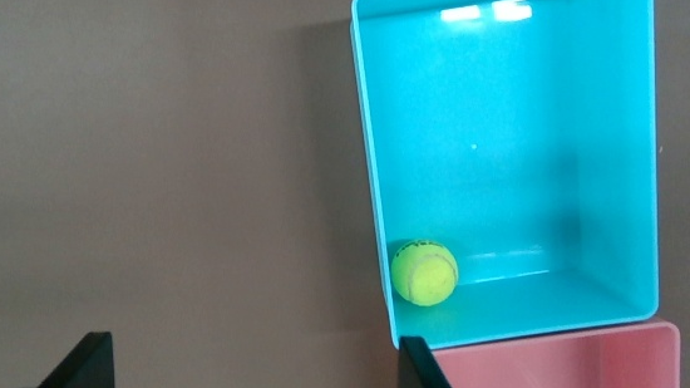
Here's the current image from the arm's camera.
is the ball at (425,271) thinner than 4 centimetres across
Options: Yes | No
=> No
